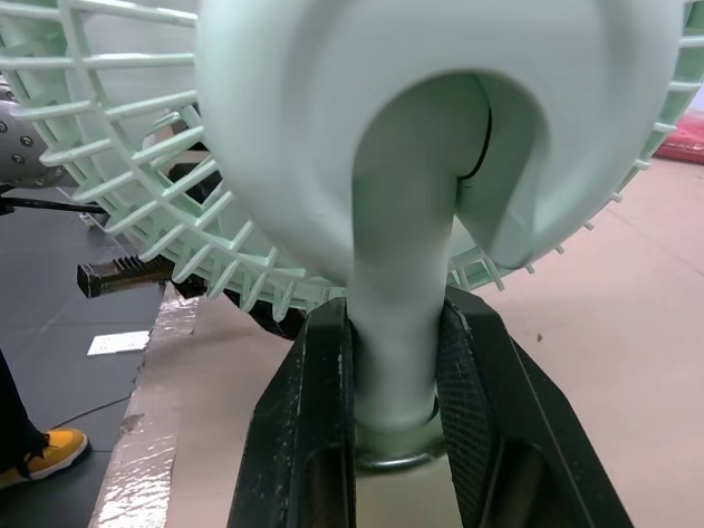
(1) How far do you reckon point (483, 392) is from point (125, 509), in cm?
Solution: 17.5cm
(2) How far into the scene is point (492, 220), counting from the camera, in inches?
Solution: 2.5in
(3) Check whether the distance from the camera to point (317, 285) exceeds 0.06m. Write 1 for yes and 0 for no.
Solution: 1
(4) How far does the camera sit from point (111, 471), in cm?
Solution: 18.6cm
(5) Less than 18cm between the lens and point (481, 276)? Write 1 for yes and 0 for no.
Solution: 1
